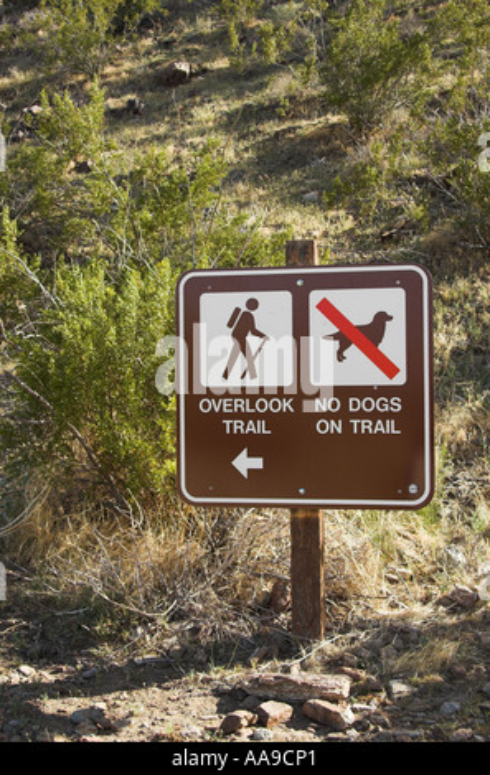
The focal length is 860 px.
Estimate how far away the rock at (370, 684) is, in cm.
322.6
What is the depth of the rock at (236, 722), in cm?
295.5
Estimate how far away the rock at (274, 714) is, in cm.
301.5
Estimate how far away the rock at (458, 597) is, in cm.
388.3
